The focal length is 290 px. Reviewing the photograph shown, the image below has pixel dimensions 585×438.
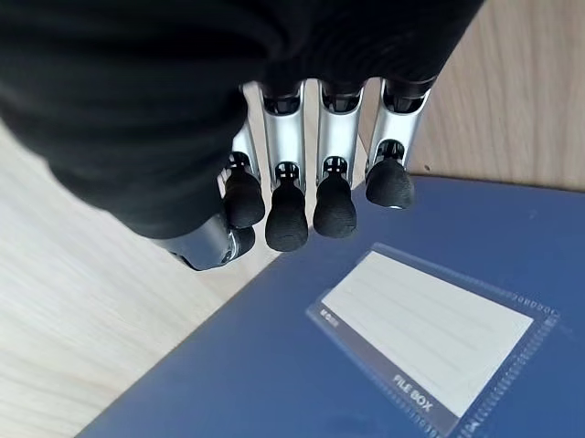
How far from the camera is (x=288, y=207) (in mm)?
122

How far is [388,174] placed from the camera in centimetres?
12.1

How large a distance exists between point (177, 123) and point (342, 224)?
3.18 inches

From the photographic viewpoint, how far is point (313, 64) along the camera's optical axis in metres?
0.071

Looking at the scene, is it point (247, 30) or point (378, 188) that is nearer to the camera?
point (247, 30)

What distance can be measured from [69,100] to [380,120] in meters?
0.112

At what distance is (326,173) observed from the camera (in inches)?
5.15

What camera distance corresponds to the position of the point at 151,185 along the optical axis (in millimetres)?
60

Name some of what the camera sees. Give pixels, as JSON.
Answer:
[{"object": "white label pocket", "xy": [430, 319]}, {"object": "blue folder", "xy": [273, 366]}]

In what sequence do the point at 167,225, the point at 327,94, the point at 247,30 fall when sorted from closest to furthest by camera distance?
the point at 247,30 → the point at 167,225 → the point at 327,94

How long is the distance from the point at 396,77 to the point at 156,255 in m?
0.318

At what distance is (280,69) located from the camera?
0.072 meters

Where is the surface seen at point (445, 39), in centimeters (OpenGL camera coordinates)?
(4.0, 4.6, -7.0)

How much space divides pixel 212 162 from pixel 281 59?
2.6cm

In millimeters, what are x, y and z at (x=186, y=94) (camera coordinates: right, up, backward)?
(-16, 23, -50)

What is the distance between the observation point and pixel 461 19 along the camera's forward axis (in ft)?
0.213

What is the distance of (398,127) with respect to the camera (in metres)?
0.120
